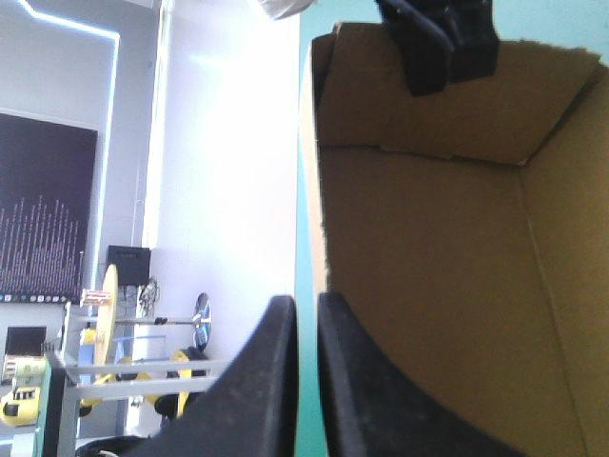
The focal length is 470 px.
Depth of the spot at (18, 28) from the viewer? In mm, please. 4322 mm
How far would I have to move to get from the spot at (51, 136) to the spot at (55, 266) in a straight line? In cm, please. 125.9 cm
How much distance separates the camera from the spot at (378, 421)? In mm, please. 65 mm
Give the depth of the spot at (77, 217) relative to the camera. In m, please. 4.738 m
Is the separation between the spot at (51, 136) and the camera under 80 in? no
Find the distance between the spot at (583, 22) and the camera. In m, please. 0.358 m
